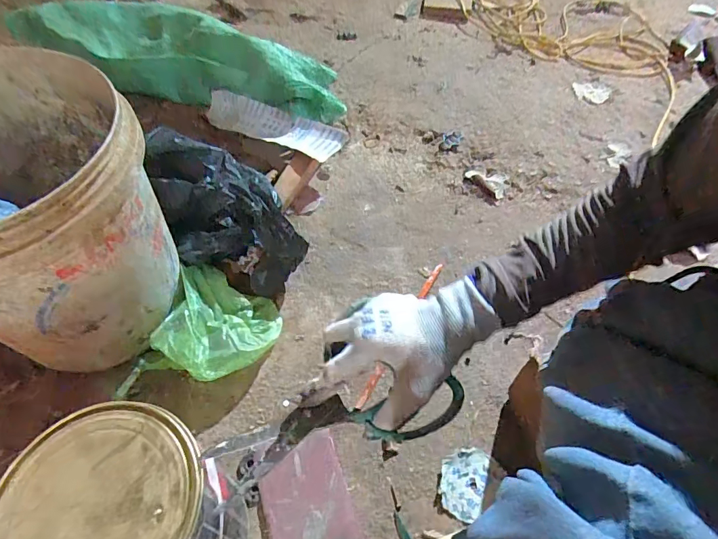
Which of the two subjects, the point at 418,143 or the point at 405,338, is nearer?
the point at 405,338

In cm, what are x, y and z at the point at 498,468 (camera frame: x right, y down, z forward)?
(18.3, 26.1, 57.4)

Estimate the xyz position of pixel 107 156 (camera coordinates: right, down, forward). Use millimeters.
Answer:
(-256, -115, 444)

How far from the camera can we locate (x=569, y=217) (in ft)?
1.26

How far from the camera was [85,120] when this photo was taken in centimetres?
59.8

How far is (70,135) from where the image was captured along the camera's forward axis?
2.007 feet

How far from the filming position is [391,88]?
1.15 m

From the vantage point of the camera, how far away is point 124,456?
0.38 metres

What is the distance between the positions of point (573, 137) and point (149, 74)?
101.9cm

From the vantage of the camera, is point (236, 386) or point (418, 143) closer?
point (236, 386)

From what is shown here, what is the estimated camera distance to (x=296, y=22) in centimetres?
129.6

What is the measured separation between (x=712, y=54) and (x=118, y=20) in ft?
5.34

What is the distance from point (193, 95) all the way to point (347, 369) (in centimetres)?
92.1

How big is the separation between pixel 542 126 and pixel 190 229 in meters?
0.85

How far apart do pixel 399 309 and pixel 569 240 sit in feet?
0.51

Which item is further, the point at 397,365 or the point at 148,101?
the point at 148,101

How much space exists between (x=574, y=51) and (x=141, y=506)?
5.009 feet

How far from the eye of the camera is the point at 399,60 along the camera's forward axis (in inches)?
47.79

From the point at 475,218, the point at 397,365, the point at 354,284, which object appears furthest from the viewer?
the point at 475,218

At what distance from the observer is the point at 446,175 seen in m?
0.95

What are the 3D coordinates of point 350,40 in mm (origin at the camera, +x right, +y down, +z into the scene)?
(-25, -680, 1300)

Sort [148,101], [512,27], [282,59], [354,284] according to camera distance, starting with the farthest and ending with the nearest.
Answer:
[512,27] > [148,101] > [282,59] > [354,284]

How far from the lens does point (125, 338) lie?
0.62 metres
